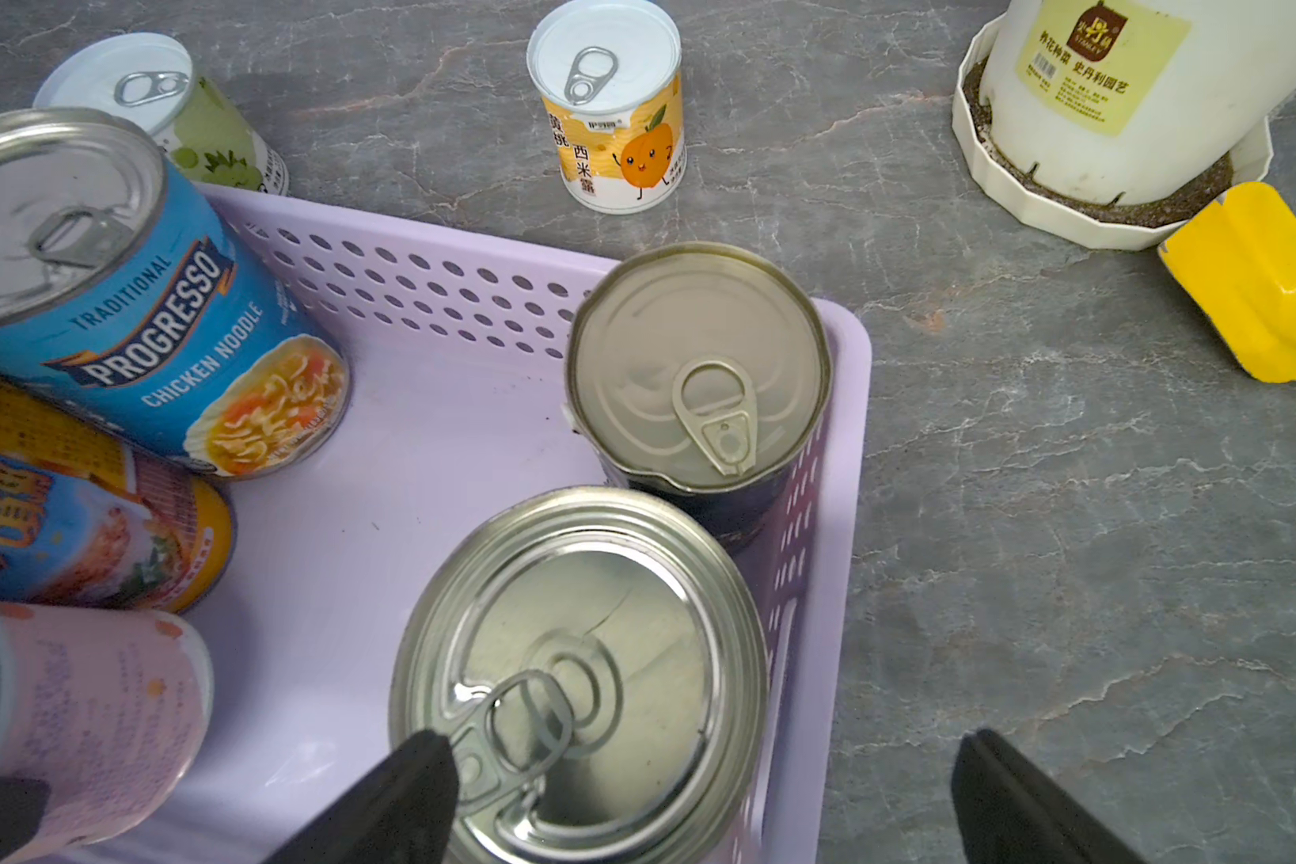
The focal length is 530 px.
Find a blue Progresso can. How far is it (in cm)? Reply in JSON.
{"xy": [106, 294], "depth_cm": 16.5}
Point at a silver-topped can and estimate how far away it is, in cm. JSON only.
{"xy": [697, 344], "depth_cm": 15.2}
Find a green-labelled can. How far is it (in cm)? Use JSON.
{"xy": [138, 77], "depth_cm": 25.9}
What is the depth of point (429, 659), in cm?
12.5
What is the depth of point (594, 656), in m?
0.124
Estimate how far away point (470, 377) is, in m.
0.268
